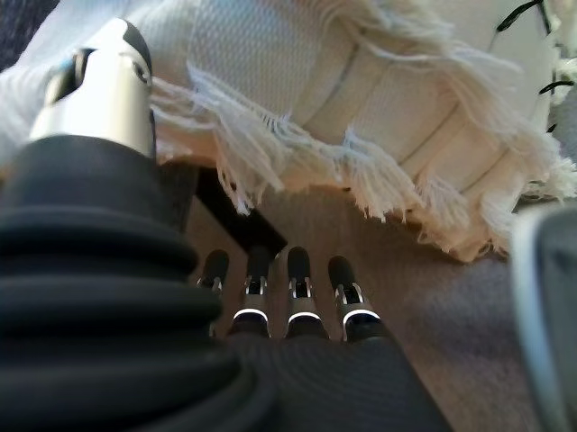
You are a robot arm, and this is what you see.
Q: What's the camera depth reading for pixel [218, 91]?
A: About 10.6 cm.
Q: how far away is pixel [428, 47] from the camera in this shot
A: About 11.9 cm.
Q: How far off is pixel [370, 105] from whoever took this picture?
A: About 13.1 cm.
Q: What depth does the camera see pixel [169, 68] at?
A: About 10.0 cm.
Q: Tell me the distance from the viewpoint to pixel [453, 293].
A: About 25.7 cm.
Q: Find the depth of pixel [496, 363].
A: About 23.9 cm.
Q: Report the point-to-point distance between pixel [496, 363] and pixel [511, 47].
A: About 24.2 cm.
